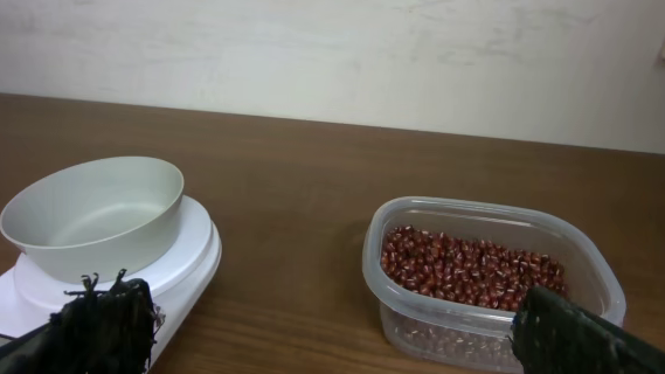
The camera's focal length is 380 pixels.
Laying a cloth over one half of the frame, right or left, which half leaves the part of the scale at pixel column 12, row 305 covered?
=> Left.
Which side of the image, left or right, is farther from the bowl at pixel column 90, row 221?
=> Right.
